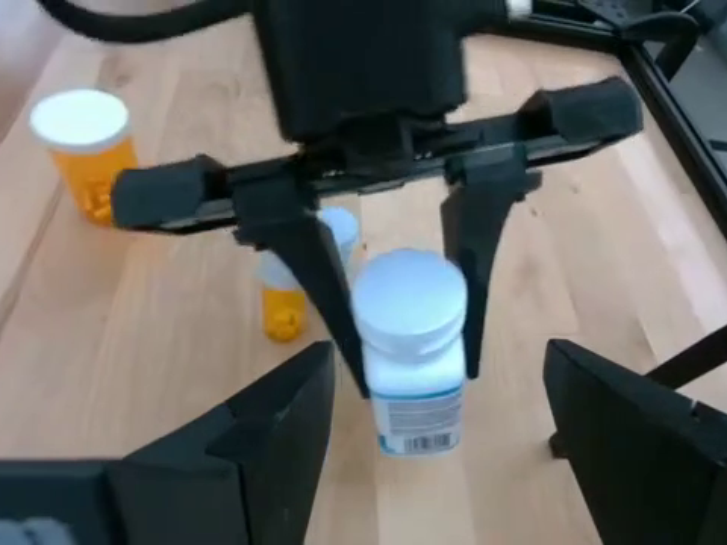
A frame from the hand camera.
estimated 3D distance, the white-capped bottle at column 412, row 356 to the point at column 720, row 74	305.1 cm
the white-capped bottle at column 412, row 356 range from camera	16.4 cm
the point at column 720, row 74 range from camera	239.1 cm
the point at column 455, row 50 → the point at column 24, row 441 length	24.4 cm
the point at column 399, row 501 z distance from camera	23.4 cm
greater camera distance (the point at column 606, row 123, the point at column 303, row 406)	the point at column 606, row 123
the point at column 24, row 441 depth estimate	22.8 cm
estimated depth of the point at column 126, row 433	23.6 cm
